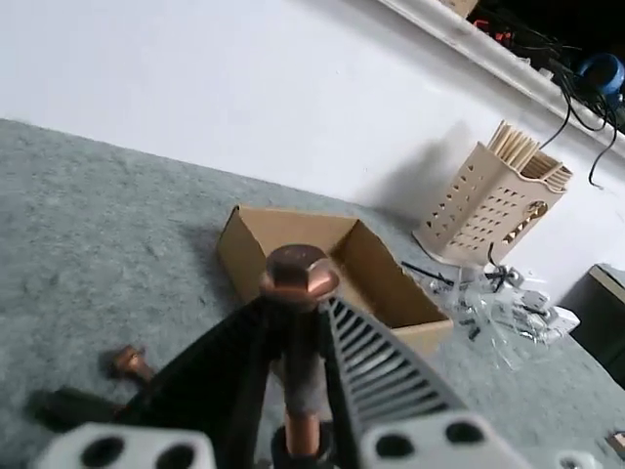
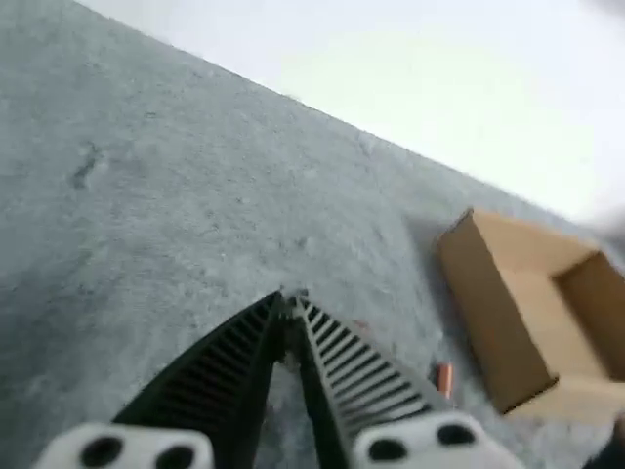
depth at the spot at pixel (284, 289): 277 millimetres
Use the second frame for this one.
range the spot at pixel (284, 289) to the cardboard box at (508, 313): 148 millimetres
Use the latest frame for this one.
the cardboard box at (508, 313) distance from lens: 292 millimetres
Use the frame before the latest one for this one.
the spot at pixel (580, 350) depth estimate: 599 millimetres
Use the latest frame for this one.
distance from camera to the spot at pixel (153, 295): 238 millimetres
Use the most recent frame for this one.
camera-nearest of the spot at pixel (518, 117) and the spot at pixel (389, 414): the spot at pixel (389, 414)
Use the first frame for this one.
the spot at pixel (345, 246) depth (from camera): 472 millimetres
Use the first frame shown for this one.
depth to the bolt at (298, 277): 112 millimetres
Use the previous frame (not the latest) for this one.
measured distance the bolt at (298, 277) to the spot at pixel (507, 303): 527 millimetres
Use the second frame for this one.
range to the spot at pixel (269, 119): 410 millimetres
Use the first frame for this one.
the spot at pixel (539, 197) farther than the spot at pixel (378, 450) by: 538 millimetres
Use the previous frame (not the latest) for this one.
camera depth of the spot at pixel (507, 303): 567 millimetres
